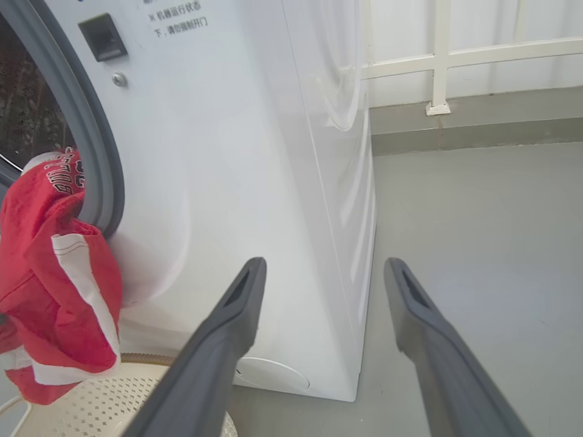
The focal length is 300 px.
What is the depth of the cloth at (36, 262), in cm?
29.6
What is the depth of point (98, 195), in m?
0.240
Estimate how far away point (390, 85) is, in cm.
91.0
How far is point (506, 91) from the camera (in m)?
0.920
